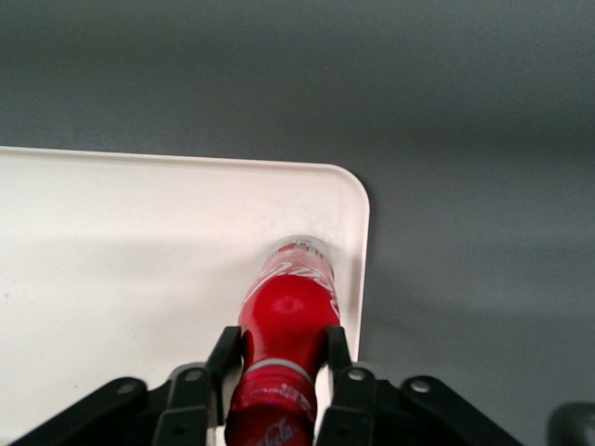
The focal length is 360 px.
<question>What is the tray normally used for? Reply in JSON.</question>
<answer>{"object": "tray", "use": "holding or carrying items"}</answer>
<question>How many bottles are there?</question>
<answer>There is one bottle.</answer>
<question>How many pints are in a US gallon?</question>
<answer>Eight pints</answer>
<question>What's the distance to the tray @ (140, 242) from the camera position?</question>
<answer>28.7 cm</answer>
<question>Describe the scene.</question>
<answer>A black two-fingered gripper is around a red bottle with white script lettering. The bottle is over the corner of a white tray with rounded edges. The tray sits on a plain dark grey surface.</answer>
